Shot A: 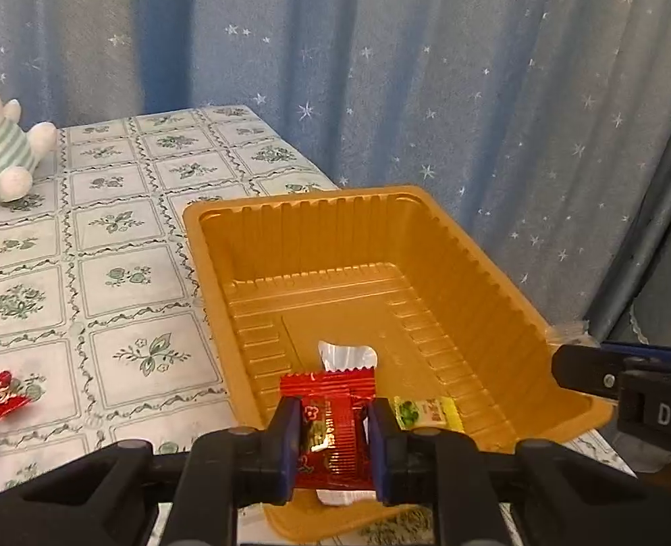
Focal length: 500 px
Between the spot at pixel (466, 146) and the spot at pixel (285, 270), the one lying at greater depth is the spot at pixel (466, 146).
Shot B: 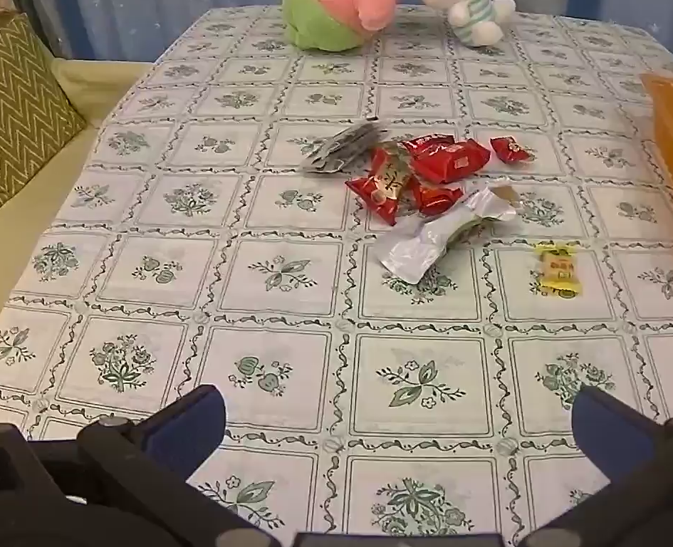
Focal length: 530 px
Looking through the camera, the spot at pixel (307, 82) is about 60.0 centimetres away.
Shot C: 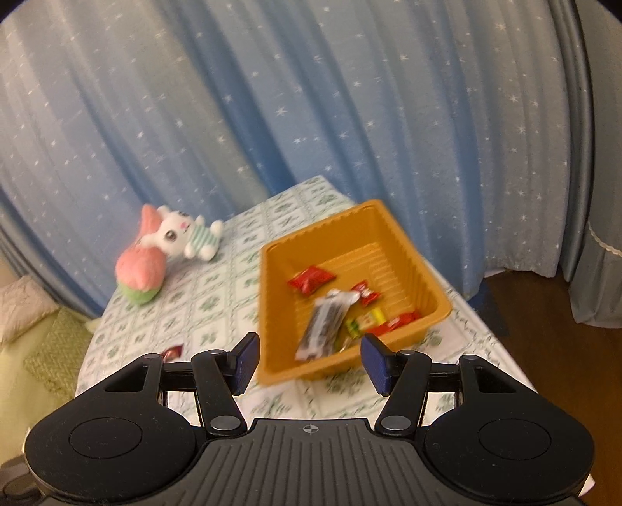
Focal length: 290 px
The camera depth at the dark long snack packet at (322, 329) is 32.7 centimetres.
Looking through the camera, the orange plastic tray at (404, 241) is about 35.6 centimetres away.
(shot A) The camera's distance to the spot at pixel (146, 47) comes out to 66.3 centimetres.
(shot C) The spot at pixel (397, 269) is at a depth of 39.6 centimetres.
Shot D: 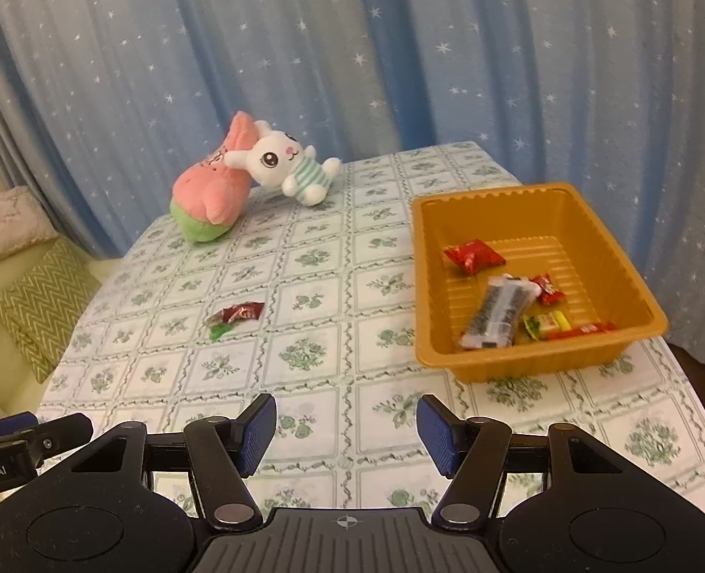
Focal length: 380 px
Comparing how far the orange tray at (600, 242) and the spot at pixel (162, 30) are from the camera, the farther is the spot at pixel (162, 30).
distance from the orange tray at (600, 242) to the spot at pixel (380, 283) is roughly 25.7 centimetres
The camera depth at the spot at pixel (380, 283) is 45.8 centimetres.
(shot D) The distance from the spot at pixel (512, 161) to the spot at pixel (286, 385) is 78.1 centimetres.
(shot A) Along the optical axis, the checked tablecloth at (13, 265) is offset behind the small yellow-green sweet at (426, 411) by 6.6 centimetres.
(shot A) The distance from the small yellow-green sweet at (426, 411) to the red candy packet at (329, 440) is 19.3 centimetres.
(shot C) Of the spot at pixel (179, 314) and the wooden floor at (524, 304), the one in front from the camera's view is the spot at pixel (179, 314).
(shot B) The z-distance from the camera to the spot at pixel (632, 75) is 61.8 centimetres.
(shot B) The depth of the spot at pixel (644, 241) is 39.4 centimetres.
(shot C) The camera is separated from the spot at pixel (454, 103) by 68.3 centimetres.
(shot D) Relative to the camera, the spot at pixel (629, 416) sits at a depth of 24.6 centimetres.
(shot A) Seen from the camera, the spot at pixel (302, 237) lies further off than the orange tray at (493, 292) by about 6.0 centimetres.
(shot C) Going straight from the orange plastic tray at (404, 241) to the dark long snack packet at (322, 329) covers 15.0 centimetres.
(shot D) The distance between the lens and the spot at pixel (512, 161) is 85.5 centimetres.
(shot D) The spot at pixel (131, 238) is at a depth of 131.6 centimetres.
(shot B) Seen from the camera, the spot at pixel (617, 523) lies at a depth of 6.1 centimetres.
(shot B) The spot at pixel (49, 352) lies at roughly 34.8 centimetres from the camera.
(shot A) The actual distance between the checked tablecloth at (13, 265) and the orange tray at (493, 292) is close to 40.0 centimetres.
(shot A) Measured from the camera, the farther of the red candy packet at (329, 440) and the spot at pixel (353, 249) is the spot at pixel (353, 249).
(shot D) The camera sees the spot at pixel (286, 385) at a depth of 37.1 centimetres.
